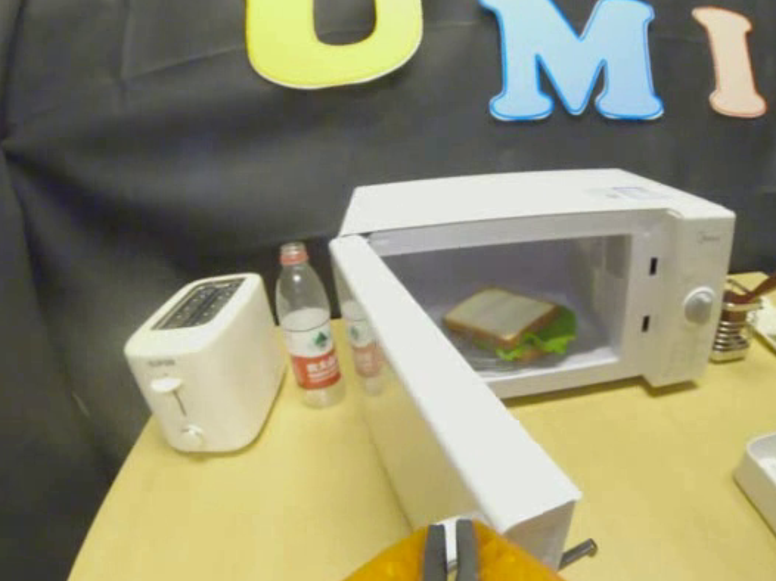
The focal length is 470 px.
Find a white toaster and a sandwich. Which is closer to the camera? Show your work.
White toaster: at (202, 353), depth ≈ 44.8 cm
Sandwich: at (511, 323), depth ≈ 61.4 cm
Depths: 44.8 < 61.4
Closer to the camera: white toaster
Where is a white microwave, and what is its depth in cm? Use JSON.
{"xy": [478, 230], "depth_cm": 46.2}
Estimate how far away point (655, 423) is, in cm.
53.1
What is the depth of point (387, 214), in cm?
50.5
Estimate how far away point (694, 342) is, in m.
0.549
